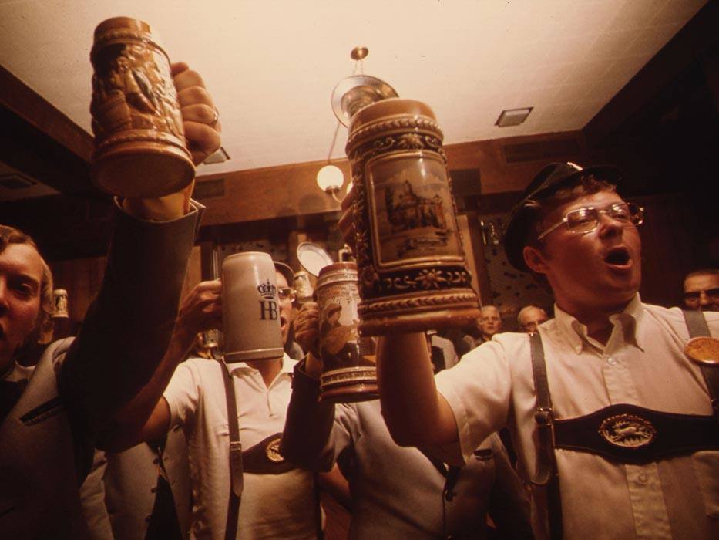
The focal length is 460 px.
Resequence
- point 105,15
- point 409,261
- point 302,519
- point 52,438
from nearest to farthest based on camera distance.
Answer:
point 409,261 → point 52,438 → point 302,519 → point 105,15

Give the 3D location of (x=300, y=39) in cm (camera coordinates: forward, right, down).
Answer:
(376, -48, -189)

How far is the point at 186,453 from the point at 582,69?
16.1ft

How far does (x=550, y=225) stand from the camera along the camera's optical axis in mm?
1636

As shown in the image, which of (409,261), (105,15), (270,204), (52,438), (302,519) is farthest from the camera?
(270,204)

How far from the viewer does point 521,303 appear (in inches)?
244

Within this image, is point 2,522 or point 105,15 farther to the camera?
point 105,15

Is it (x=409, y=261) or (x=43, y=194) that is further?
(x=43, y=194)

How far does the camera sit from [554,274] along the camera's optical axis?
166 cm

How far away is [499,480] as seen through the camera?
86.0 inches

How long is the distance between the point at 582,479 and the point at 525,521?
1039 mm

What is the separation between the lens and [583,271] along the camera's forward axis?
5.01 feet

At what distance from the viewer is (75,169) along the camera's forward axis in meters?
4.84

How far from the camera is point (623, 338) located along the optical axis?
58.7 inches

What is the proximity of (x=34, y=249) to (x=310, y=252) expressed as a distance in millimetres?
1317

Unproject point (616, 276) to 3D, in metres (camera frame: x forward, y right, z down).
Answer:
(1.49, 0.81, 0.02)

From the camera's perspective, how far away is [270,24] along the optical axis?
3.55 metres

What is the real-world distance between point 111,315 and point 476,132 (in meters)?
5.44

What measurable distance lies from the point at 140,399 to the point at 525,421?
3.96ft

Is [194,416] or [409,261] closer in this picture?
[409,261]

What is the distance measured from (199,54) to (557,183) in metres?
3.32

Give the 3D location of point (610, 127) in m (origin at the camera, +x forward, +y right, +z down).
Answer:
(5.39, 2.89, -1.64)

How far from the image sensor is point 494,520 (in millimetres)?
2248
